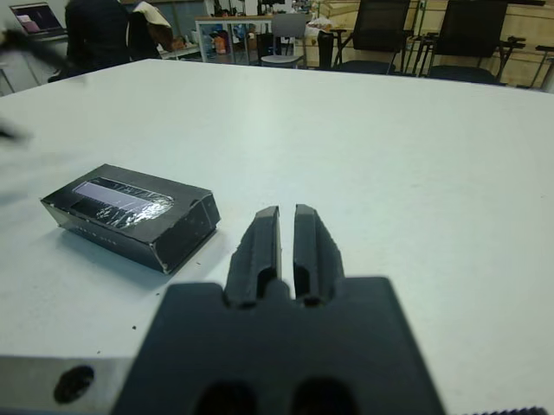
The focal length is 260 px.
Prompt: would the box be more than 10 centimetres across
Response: No.

